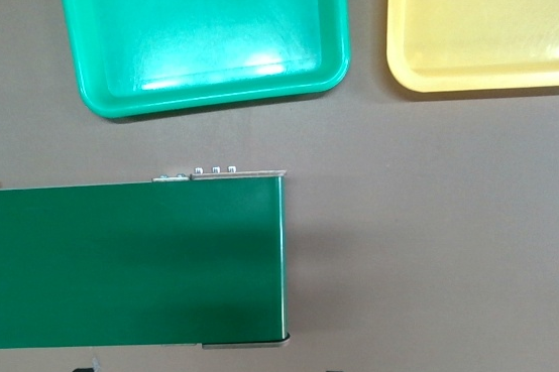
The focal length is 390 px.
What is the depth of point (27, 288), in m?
0.351
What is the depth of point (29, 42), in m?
0.378
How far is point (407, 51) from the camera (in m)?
0.369
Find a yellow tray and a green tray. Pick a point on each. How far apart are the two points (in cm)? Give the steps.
Yellow tray: pixel (449, 41), depth ≈ 36.7 cm
Green tray: pixel (150, 53), depth ≈ 37.7 cm
Difference across the image ≈ 28.5 cm
Depth difference = 37.7 - 36.7 = 1.0 cm
Straight-line distance = √(difference across the image² + depth difference²) = √(28.5² + 1.0²) = 28.5 cm
